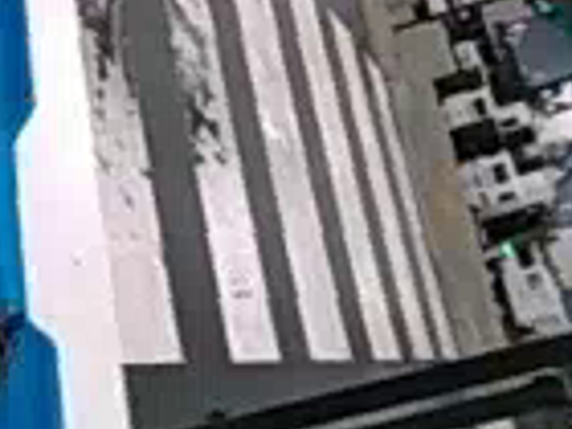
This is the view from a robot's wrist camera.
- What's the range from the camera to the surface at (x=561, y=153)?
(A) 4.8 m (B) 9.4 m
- B
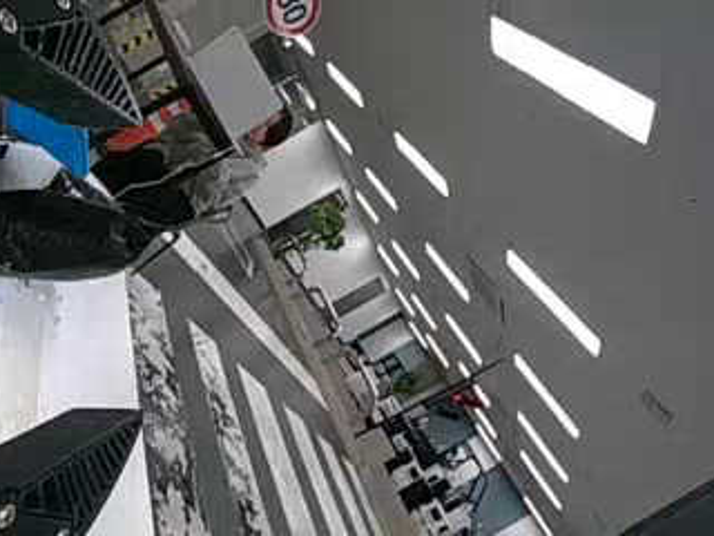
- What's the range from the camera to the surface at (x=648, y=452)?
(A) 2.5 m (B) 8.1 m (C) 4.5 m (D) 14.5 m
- C
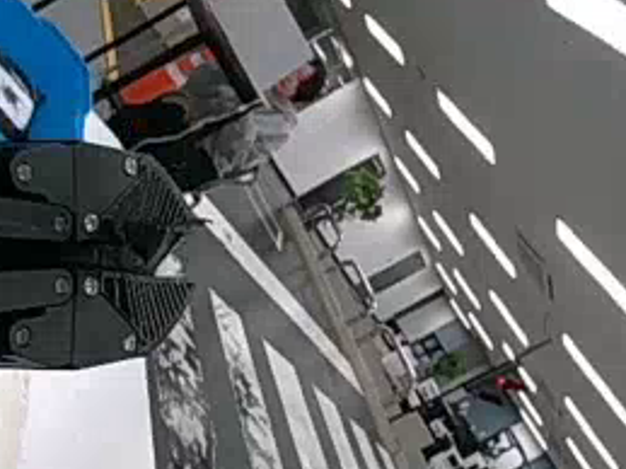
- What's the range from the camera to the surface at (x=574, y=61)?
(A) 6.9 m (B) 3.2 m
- B
